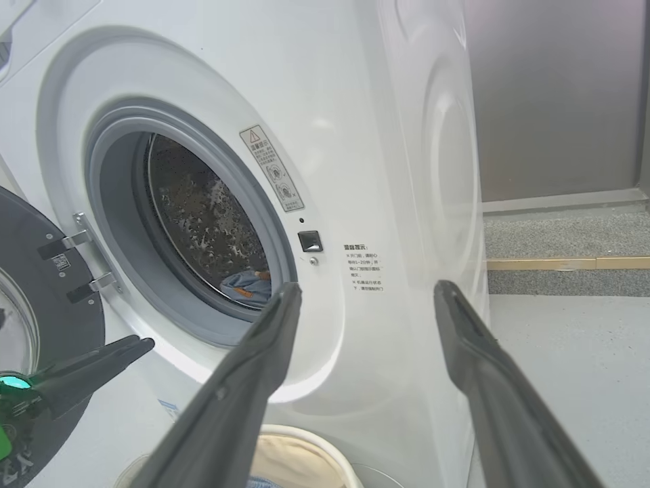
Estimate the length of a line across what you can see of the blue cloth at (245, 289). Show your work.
True span ≈ 5.3 cm
Edges: (239, 302), (254, 272)
Apparent span = √((254 − 239)² + (302 − 272)²) = 34 px
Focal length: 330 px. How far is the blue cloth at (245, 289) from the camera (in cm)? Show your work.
Distance from the camera = focal length × true span ÷ apparent span = 330 × 5.3 ÷ 34 = 51.4 cm
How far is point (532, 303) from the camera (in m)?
0.911
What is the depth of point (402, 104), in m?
0.281
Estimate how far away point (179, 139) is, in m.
0.336
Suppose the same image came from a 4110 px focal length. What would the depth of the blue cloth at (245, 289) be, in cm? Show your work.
Distance from the camera = focal length × true span ÷ apparent span = 4110 × 5.3 ÷ 34 = 640.7 cm
